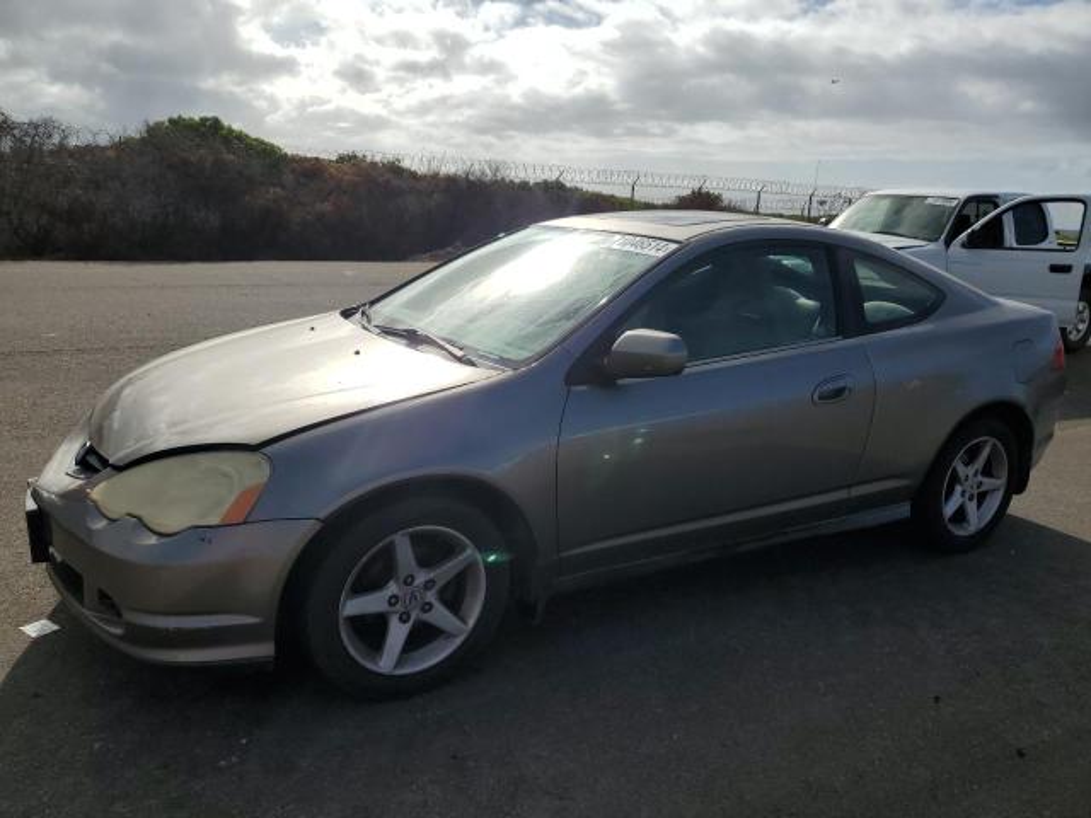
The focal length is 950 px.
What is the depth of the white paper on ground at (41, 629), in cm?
342.0
